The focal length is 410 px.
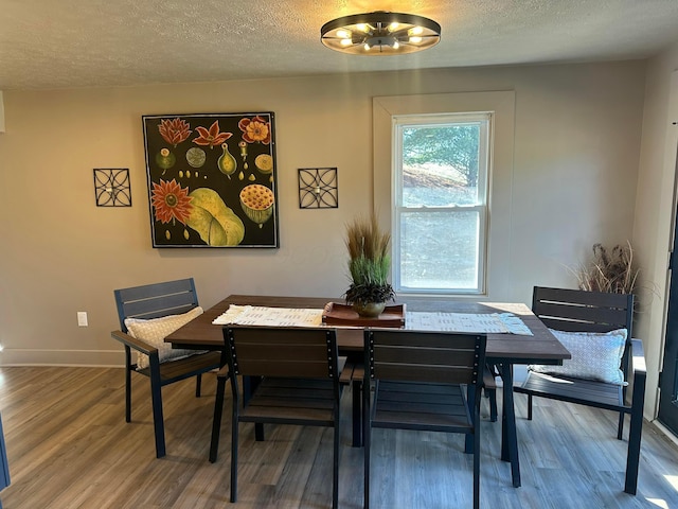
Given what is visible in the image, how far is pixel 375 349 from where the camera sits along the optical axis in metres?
1.69

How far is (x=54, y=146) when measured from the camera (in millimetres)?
3219

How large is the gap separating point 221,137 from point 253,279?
3.58 ft

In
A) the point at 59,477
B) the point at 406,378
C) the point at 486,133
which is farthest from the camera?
the point at 486,133

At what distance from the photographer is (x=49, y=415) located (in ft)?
8.75

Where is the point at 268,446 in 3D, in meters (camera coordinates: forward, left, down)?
(2.30, 0.39, 1.07)

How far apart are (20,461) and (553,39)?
3.68 m

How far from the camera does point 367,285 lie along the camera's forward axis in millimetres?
2105

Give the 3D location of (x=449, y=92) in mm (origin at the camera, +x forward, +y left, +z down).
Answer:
(2863, -766, -1118)

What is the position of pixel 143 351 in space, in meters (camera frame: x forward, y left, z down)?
(2.16, 1.02, 0.51)

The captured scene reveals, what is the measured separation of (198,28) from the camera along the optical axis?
2.07 metres

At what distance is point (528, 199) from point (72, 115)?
3.44 m

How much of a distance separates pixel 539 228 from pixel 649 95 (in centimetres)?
104

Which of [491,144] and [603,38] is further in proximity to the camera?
[491,144]

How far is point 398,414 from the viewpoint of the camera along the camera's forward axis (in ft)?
6.05

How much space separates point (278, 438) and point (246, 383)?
38 centimetres

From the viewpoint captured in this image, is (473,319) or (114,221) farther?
(114,221)

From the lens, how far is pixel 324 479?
2016 mm

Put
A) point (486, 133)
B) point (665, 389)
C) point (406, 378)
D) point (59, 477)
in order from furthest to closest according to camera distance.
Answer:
point (486, 133) → point (665, 389) → point (59, 477) → point (406, 378)

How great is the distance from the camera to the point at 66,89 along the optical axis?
3.13 m

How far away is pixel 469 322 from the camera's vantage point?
2162 millimetres

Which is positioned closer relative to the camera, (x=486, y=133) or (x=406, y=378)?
(x=406, y=378)

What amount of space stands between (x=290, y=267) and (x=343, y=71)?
146 cm
